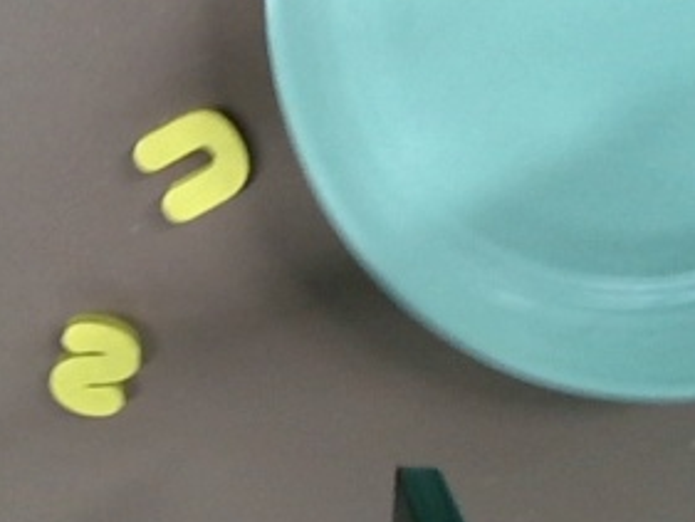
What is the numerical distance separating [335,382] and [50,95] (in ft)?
0.345

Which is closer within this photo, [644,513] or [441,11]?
[441,11]

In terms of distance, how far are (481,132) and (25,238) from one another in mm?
117

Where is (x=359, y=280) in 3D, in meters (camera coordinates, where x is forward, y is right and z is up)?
(0.252, 0.003, -0.005)

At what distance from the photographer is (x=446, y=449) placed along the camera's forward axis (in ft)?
0.889

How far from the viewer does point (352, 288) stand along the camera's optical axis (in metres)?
0.252

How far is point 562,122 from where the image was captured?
24.3 centimetres

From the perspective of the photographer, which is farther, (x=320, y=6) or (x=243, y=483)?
(x=243, y=483)

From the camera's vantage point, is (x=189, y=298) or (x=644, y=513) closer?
(x=189, y=298)

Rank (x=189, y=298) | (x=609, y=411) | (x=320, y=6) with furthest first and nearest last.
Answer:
1. (x=609, y=411)
2. (x=189, y=298)
3. (x=320, y=6)

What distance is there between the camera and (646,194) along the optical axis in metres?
0.253

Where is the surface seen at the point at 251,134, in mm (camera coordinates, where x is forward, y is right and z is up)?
(235, -24, 31)

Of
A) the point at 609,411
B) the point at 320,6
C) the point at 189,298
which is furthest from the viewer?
the point at 609,411

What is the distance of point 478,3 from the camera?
0.755 ft

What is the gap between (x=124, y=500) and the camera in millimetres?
261

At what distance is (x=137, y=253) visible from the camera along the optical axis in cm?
24.0

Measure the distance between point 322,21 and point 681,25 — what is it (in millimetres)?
90

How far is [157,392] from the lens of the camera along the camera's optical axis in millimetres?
252

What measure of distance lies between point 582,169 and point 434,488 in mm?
123

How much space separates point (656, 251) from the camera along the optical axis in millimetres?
257

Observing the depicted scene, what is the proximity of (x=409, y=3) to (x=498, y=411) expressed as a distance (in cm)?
11.3

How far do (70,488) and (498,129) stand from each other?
0.480 feet

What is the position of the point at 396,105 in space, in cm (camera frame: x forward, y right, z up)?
(23.3, 1.2, 3.8)
